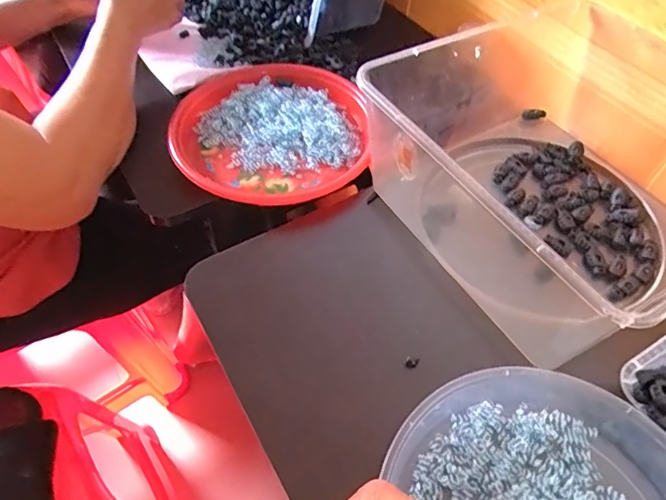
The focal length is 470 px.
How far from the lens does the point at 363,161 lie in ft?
1.724

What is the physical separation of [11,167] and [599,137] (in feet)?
2.082

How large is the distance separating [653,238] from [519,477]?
0.996 feet

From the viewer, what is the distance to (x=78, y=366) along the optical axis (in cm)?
113.6

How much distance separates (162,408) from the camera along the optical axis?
3.585 ft

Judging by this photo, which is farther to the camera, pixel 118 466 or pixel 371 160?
pixel 118 466

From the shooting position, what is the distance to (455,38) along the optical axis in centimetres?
46.4

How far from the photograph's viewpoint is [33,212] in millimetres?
469

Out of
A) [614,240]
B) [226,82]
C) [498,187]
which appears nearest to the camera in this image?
[614,240]

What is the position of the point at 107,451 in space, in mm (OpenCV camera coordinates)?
(-488, 437, 1028)

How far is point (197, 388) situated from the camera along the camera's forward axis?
1185mm

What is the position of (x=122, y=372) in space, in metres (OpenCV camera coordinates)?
(-0.530, 0.308, 1.193)

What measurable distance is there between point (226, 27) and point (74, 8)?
234 mm

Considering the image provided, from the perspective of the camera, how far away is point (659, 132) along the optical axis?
51.0cm

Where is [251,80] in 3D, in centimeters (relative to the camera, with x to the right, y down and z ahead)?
(-10.8, -22.4, 62.5)

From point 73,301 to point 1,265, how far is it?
108 millimetres

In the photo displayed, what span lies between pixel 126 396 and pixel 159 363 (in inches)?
3.93

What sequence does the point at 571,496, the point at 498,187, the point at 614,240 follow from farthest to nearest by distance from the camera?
the point at 498,187 > the point at 614,240 > the point at 571,496

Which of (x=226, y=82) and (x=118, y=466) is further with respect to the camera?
(x=118, y=466)

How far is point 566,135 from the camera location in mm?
596

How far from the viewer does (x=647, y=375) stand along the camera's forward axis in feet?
1.250

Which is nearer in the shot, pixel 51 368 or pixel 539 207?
pixel 539 207

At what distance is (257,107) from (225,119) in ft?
0.140
